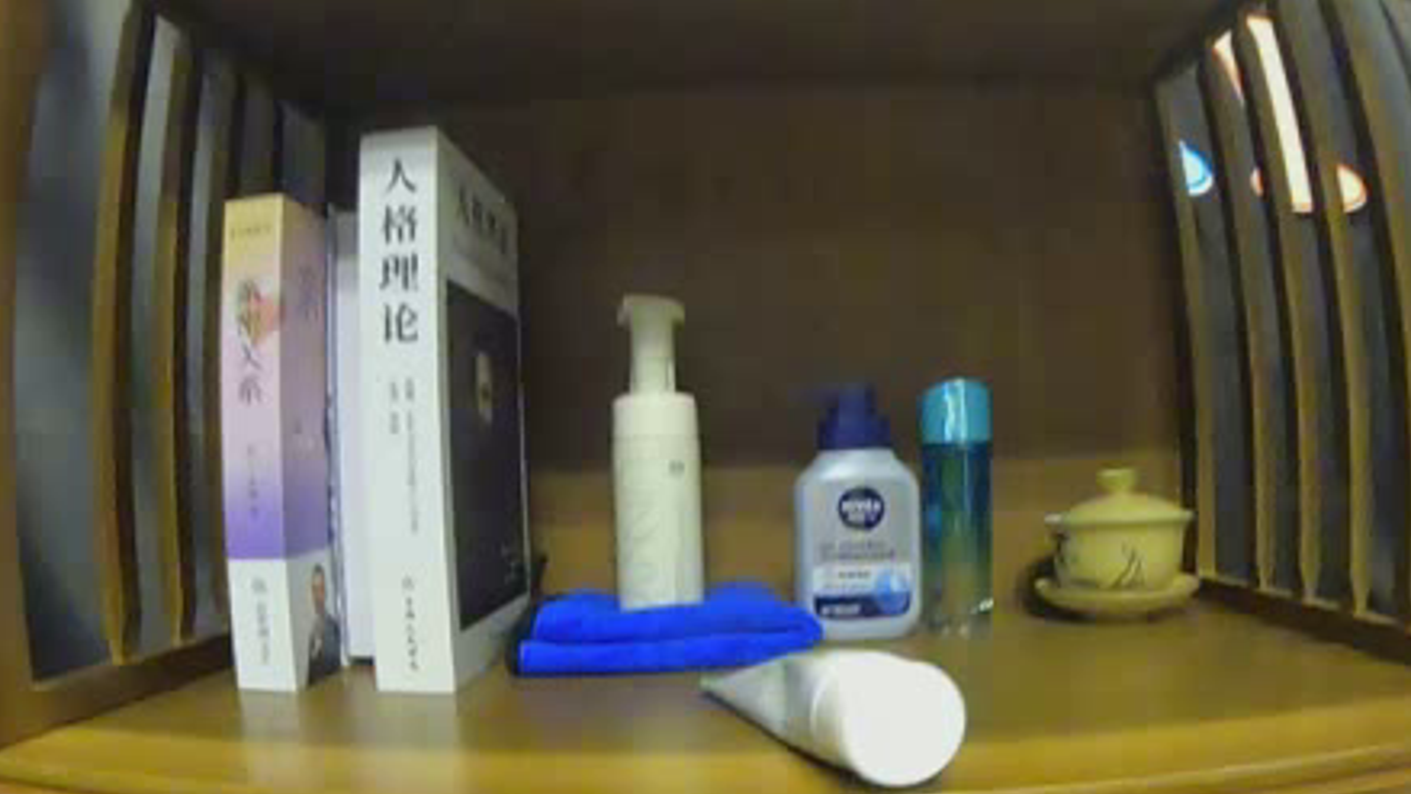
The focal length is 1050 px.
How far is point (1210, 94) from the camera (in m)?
0.50
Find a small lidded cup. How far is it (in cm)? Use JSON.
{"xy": [1113, 548], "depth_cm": 51.3}
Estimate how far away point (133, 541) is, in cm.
40.4
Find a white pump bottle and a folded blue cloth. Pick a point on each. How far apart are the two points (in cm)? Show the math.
White pump bottle: at (657, 461), depth ≈ 51.6 cm
Folded blue cloth: at (657, 628), depth ≈ 45.8 cm
Offset across the image ≈ 8.8 cm
Depth offset = 51.6 - 45.8 = 5.8 cm
Total distance = √(offset across the image² + depth offset²) = √(8.8² + 5.8²) = 10.5 cm
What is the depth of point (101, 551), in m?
0.40
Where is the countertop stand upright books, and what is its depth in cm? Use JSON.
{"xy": [380, 422], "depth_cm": 42.2}
